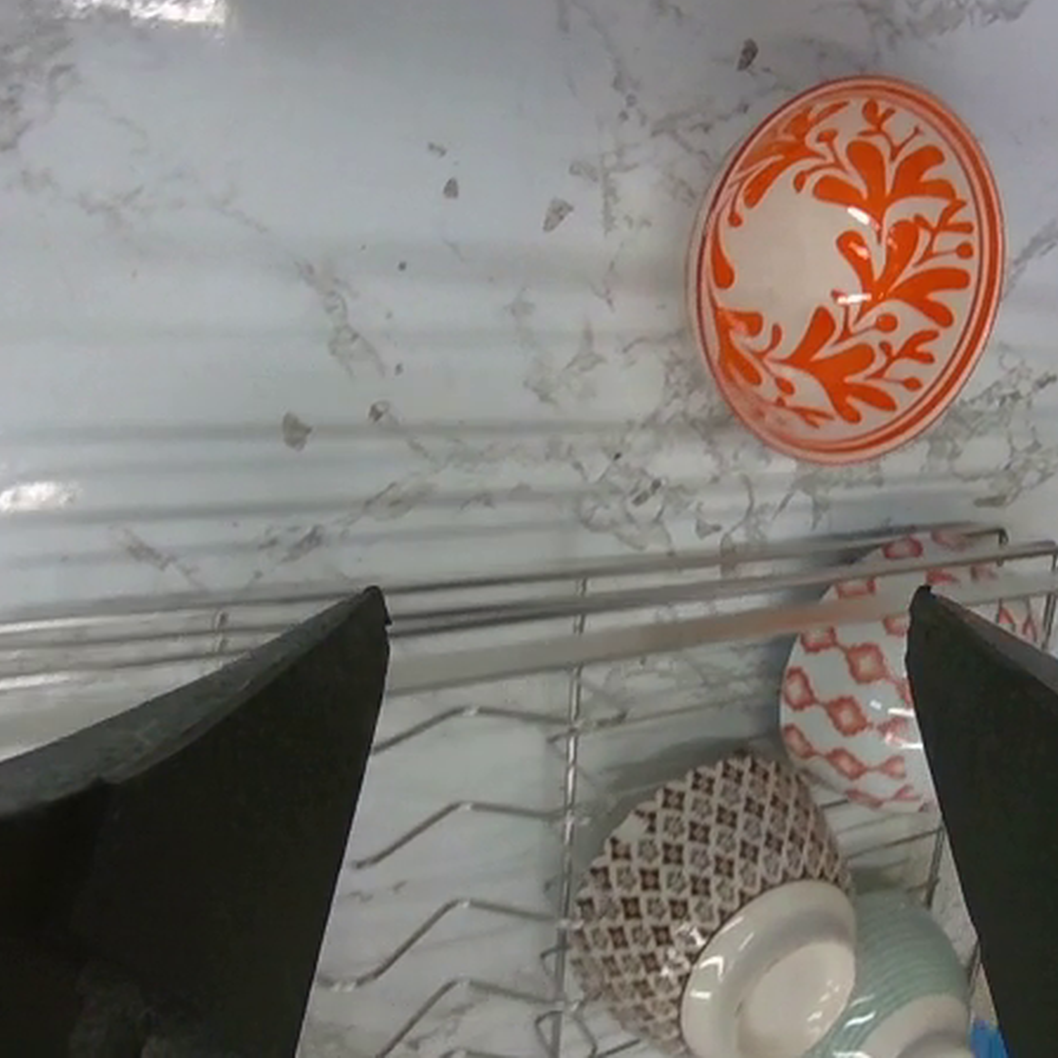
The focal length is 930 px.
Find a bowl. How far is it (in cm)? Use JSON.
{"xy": [714, 941], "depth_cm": 30.3}
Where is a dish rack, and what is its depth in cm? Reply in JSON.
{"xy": [487, 716], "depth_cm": 33.1}
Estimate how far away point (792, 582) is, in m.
0.37
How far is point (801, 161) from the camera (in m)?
0.30
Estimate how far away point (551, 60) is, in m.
0.28
